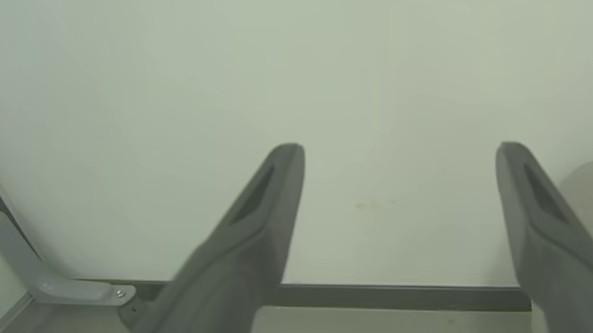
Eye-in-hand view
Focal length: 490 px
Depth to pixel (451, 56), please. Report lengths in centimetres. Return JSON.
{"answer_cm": 53.1}

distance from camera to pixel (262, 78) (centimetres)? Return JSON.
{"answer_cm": 65.0}

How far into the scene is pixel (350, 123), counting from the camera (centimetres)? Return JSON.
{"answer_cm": 63.5}

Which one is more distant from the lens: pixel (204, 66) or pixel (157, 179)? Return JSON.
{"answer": "pixel (157, 179)"}

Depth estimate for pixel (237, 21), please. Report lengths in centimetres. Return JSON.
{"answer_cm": 61.8}

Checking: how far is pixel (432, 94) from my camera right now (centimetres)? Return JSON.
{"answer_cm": 56.7}

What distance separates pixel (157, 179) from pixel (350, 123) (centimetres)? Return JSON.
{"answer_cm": 34.7}

